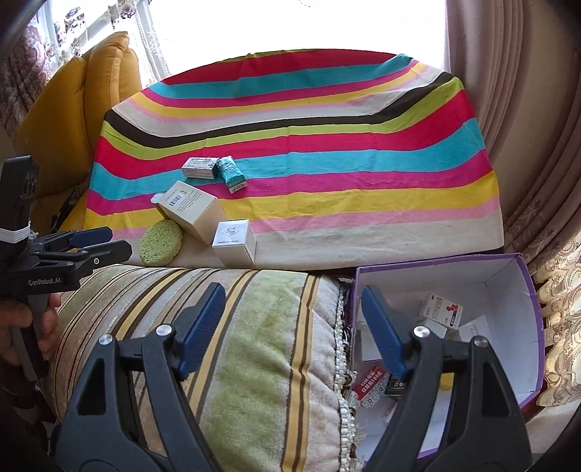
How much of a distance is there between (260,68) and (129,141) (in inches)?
16.89

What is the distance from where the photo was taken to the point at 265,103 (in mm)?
567

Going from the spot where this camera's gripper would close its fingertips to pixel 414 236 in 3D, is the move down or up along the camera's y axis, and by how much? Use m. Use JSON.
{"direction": "up", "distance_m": 0.022}

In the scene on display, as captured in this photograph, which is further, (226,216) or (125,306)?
(226,216)

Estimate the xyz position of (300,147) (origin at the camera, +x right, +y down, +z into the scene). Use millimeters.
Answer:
(13, -150, 408)

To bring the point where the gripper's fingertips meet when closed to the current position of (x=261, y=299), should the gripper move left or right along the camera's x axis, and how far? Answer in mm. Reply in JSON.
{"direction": "left", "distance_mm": 29}

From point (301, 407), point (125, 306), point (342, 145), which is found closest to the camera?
point (301, 407)

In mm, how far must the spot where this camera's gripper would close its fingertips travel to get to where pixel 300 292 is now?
90

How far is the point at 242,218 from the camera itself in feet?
1.04

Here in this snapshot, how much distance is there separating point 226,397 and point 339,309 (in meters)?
0.15

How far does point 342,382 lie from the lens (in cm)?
14.9

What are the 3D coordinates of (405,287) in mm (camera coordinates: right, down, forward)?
(167, 92, 298)

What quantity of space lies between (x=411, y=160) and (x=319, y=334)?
1.143ft

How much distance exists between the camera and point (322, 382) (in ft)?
0.44

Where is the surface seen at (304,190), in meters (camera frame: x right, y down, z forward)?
(0.015, -0.054, 0.336)

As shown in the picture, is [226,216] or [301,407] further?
[226,216]

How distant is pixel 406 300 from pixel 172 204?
0.38 m

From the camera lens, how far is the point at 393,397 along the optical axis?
0.20 m

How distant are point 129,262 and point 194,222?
0.541 ft

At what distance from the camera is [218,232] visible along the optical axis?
0.26 meters

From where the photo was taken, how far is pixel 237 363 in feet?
0.42

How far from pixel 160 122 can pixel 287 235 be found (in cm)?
53.8

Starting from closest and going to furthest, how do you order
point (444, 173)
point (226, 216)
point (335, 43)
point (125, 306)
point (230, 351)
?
point (230, 351) → point (125, 306) → point (226, 216) → point (444, 173) → point (335, 43)

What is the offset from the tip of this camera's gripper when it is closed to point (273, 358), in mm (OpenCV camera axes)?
(-15, 55, 6)

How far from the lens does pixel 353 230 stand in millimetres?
286

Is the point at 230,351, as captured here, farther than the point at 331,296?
No

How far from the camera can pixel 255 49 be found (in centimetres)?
53.6
